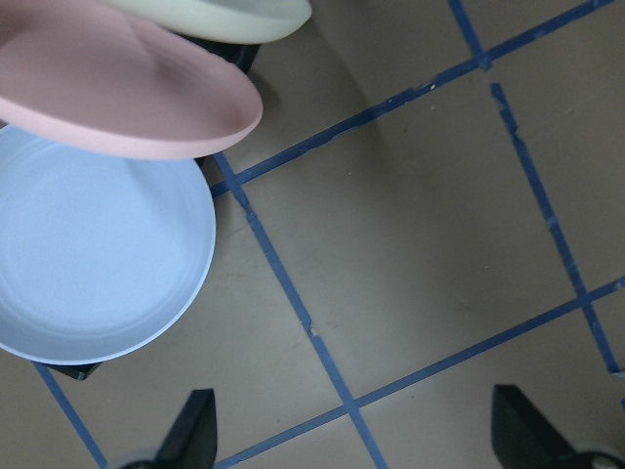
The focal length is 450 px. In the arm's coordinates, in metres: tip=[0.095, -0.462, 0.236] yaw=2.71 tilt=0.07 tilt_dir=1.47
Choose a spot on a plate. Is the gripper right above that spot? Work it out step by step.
Plate: pixel (107, 236)
Where the gripper would land: (323, 254)
Offset right in the picture: about -0.183 m
Offset up in the picture: about 0.022 m
Picture right, in the arm's axes = (cos(yaw), sin(yaw)) = (cos(2.71), sin(2.71)) = (-0.908, 0.418)
Picture up, in the arm's axes = (-sin(yaw), cos(yaw)) = (-0.418, -0.908)
Move = offset right * picture right + offset up * picture up = -0.183 * (-0.908, 0.418) + 0.022 * (-0.418, -0.908) = (0.157, -0.096) m
Target = tip + move = (0.095, -0.462) + (0.157, -0.096) = (0.252, -0.558) m
Distance to move = sqrt(0.157^2 + (-0.096)^2) = 0.184 m
Lined up (within 0.02 m)? 0.184 >= 0.02, so no
